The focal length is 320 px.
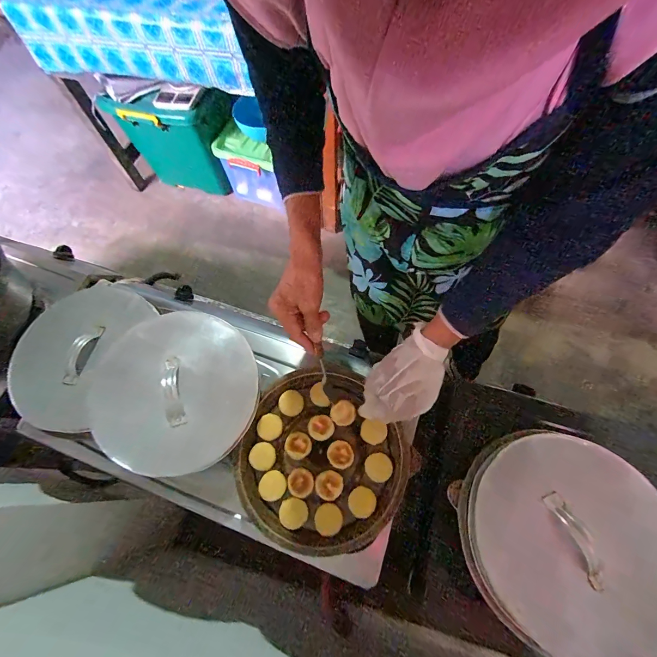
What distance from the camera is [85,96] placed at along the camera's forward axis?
1179 millimetres

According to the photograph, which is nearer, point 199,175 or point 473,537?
point 473,537

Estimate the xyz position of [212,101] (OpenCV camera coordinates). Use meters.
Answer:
(-0.430, -0.846, 1.208)

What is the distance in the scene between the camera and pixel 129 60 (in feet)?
3.172

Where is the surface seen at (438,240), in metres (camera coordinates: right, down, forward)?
(0.172, -0.138, 0.510)

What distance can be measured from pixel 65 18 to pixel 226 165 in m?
0.593

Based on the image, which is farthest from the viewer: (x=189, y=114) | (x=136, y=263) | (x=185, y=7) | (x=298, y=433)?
(x=136, y=263)

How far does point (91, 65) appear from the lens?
100.6 centimetres

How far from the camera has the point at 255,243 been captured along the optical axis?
143.4 cm

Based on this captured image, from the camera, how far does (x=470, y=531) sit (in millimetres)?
433

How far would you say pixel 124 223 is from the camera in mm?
1475

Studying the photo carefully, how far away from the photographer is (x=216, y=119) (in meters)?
1.252

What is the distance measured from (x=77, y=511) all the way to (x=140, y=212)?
1321 mm

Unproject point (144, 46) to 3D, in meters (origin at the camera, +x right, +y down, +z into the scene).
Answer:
(-0.523, -0.801, 0.921)

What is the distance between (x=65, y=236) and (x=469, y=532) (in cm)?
184.9

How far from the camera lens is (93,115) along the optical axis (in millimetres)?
1225

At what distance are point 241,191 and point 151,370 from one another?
1.171 meters

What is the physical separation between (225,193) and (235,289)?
48.9 cm

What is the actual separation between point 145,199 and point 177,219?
180 millimetres

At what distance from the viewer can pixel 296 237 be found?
0.399m

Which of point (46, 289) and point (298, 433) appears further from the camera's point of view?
point (46, 289)

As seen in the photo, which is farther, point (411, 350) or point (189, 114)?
point (189, 114)

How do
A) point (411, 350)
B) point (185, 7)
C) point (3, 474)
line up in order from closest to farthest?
point (411, 350)
point (3, 474)
point (185, 7)
